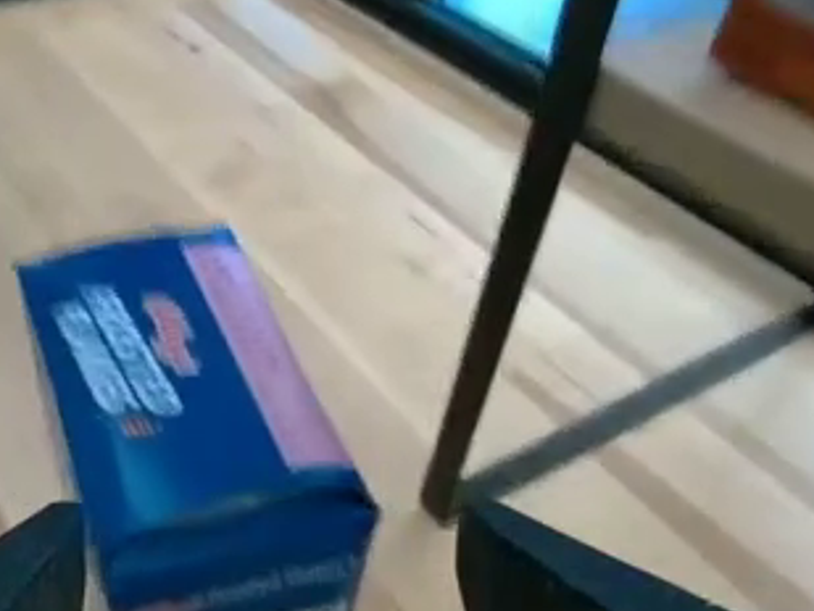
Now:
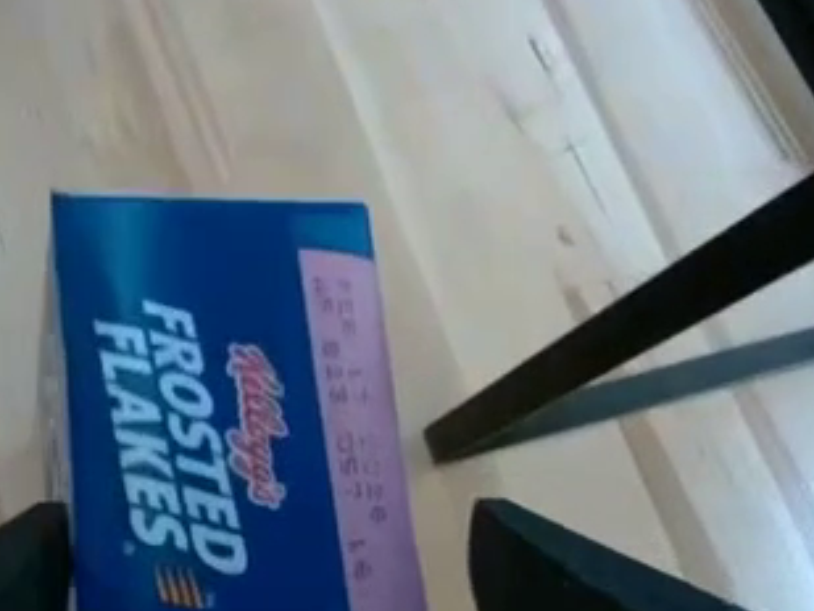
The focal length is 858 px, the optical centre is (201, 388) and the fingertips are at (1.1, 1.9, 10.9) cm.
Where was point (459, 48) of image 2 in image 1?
[359, 238]
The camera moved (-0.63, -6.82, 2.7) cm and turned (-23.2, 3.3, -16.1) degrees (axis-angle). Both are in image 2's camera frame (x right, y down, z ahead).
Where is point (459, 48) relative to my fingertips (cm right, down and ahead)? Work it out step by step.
Same point in image 1: (359, 238)
Lens distortion: small
With the camera's turn undone = (359, 238) rotated by (23.2, -3.3, 16.1) degrees = (424, -107)
Parallax in y = -107 - 48 = -155 px
Pixels from centre = -107 - 388 = -495 px
Depth = (focal length × move down - pixels from centre × move ahead) / parallax = (858 × (-6.82) - (-495) × 2.7) / (-155) = (-5851.56 - (-1336.5)) / (-155) = -4515.06 / (-155) = 29.1 cm
Right of the camera = (x - centre x) × depth / focal length = (459 - 201) × 29.1 / 858 = 8.8 cm
Down from the camera = (y - centre y) × depth / focal length = (48 - 388) × 29.1 / 858 = -11.5 cm
Offset = (right, down, depth) - fingertips = (8.8, -11.5, 29.1) - (1.1, 1.9, 10.9) = (7.7, -13.4, 18.2) cm
If I closed now, would that point be between the fingertips? no
